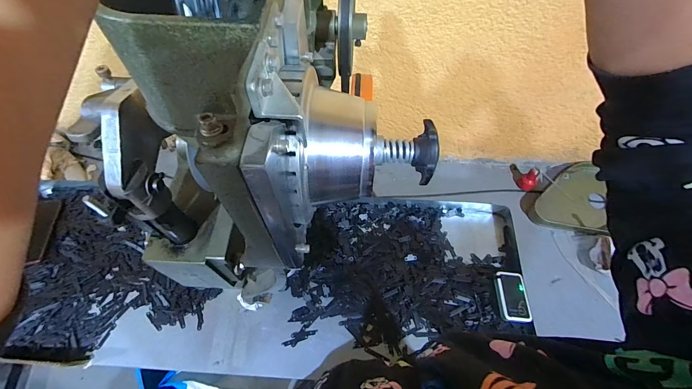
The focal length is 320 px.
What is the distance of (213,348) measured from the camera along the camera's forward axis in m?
0.64

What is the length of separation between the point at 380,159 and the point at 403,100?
1.29m

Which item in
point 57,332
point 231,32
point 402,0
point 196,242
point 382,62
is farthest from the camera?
point 382,62

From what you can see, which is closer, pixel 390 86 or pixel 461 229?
pixel 461 229

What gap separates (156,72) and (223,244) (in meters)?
0.25

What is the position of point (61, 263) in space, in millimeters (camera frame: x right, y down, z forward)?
(-646, 158, 718)

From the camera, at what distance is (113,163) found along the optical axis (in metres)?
0.28

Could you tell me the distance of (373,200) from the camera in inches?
31.67

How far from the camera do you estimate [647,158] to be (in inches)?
7.43

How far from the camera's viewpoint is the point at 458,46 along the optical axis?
128.1 centimetres

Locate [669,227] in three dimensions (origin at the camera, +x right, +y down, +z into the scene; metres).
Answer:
(0.184, 0.019, 0.180)

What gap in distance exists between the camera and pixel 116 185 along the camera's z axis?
28.0 cm

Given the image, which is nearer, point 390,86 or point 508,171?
point 390,86

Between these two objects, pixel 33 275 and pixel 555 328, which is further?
pixel 555 328

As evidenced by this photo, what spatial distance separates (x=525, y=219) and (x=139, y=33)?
188.5cm

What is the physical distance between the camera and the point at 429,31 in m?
1.23

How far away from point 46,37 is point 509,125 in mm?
1844

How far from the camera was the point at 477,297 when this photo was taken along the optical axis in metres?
0.68

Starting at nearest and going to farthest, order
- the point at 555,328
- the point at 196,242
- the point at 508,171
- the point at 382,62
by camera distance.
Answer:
1. the point at 196,242
2. the point at 382,62
3. the point at 555,328
4. the point at 508,171

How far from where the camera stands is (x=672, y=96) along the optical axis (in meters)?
0.16

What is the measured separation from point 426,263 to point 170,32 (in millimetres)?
667

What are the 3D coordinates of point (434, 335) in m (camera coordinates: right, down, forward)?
(0.182, 0.291, 0.652)

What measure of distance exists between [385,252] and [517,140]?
1.34 metres
